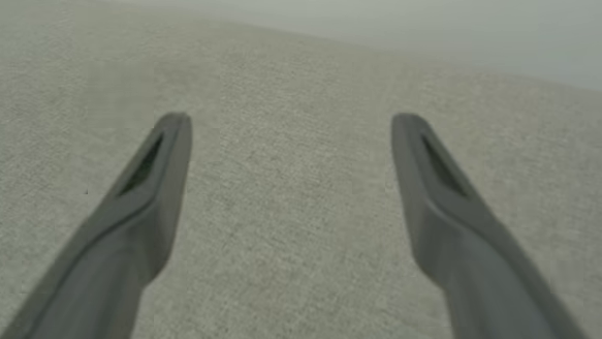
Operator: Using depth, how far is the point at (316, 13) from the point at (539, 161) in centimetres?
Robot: roughly 36.7 cm
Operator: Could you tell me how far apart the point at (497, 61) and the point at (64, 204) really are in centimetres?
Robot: roughly 41.5 cm
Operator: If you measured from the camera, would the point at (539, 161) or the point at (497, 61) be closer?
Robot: the point at (539, 161)
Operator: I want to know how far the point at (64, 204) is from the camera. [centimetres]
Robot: roughly 24.2 cm
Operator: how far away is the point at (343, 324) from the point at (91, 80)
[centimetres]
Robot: roughly 24.6 cm
